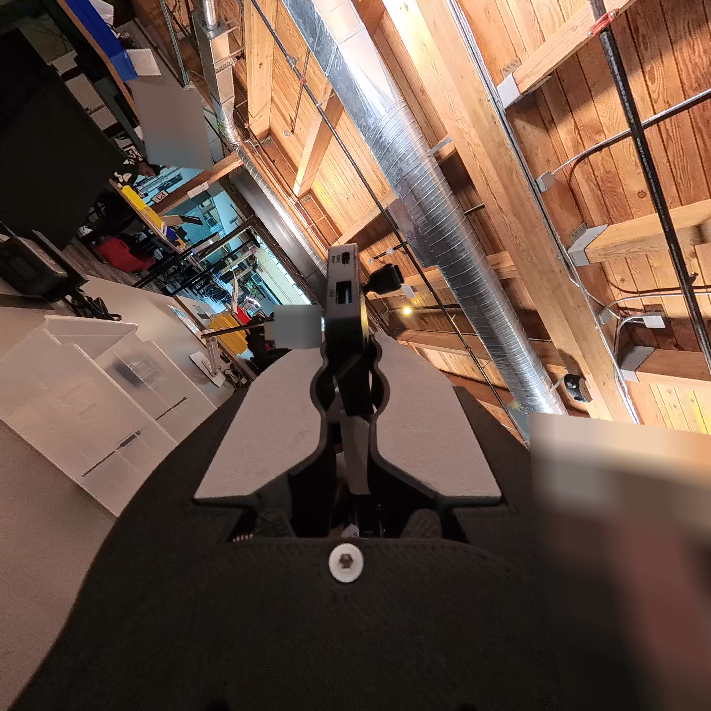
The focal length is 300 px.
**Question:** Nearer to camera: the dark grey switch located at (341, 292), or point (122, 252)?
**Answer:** Closer: the dark grey switch located at (341, 292)

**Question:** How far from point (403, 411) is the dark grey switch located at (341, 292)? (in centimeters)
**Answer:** I get 5.8 cm.

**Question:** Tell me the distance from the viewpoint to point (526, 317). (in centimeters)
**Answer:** Point (526, 317) sits about 364.8 cm away.

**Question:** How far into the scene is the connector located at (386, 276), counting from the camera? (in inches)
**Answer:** 4.9 in, roughly.

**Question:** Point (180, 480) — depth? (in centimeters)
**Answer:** Close to 6.7 cm.

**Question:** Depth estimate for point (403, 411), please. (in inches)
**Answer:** 3.3 in from the camera.

